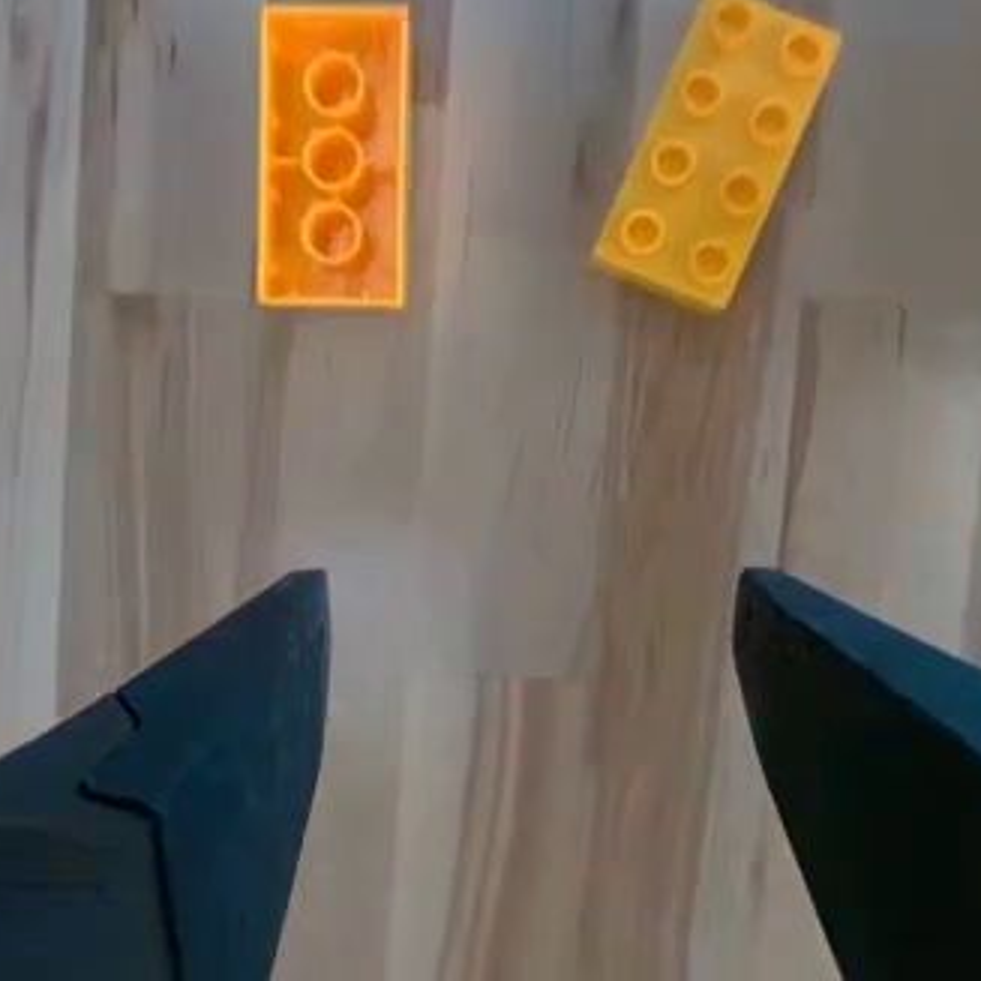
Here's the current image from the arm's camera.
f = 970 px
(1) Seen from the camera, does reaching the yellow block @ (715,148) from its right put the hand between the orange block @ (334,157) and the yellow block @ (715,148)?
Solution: no
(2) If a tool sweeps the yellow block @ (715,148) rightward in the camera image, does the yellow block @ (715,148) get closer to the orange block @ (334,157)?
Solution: no
